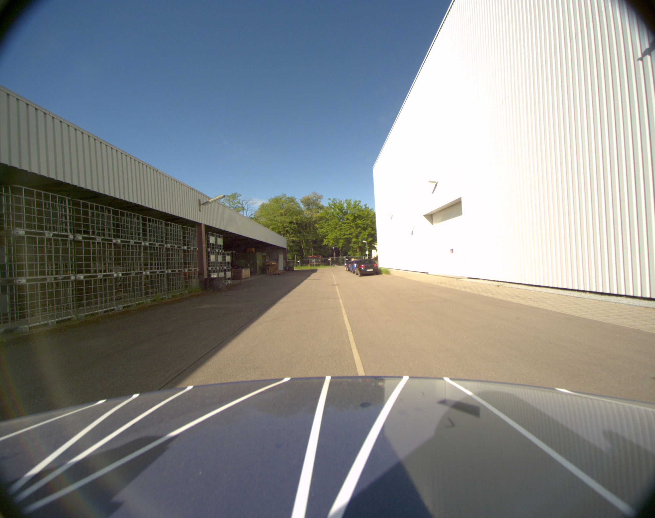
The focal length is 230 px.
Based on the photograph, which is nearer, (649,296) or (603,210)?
(649,296)

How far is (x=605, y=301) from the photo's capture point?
19.9 feet

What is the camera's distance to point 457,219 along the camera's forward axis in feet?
45.2

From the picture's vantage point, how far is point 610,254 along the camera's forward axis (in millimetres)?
5791

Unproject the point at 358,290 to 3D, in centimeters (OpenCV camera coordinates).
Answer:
(160, 155, 1222)

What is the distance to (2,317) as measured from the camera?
523 cm

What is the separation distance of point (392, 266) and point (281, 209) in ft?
105

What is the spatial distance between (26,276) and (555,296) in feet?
49.9

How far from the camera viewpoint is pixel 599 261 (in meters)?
6.04

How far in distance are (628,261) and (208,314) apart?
1146cm

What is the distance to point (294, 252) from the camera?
50622mm

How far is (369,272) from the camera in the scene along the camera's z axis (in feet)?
63.6

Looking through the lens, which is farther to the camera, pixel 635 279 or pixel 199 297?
pixel 199 297

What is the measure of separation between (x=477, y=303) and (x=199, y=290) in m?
12.8

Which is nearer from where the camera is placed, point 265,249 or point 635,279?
point 635,279

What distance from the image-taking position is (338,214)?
49489mm

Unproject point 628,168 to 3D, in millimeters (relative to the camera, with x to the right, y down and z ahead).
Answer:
(6992, -2181, 5375)

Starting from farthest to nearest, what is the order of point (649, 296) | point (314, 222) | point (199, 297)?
1. point (314, 222)
2. point (199, 297)
3. point (649, 296)

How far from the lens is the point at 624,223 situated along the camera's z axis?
5498mm

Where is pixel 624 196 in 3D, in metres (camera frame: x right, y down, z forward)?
(7.02, -1.54, 5.45)

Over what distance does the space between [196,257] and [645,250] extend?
16283 mm

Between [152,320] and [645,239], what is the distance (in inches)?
508

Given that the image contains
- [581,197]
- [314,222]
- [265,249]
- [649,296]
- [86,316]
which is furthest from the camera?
[314,222]
